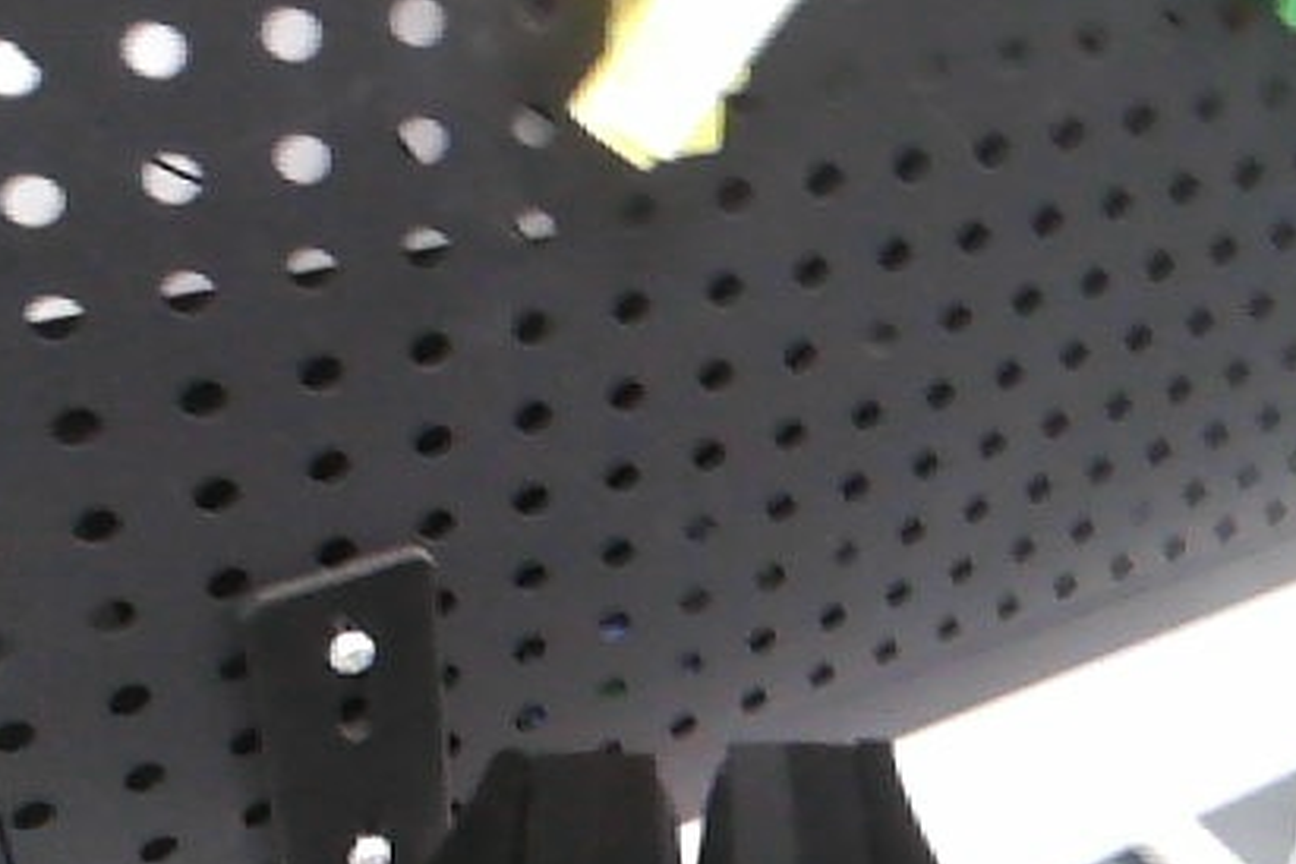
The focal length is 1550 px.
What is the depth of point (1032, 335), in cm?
28.3
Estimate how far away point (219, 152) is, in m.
0.191
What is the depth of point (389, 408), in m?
0.223
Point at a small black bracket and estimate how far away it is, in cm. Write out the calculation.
Location: (342, 644)
Edge pixels: (274, 778), (441, 768)
Size in the image = √((441 − 274)² + (778 − 768)²) = 167 px
Actual size ≈ 2.8 cm
Distance = focal length × actual size / size in the image = 1550 × 2.8 / 167 = 26.0 cm
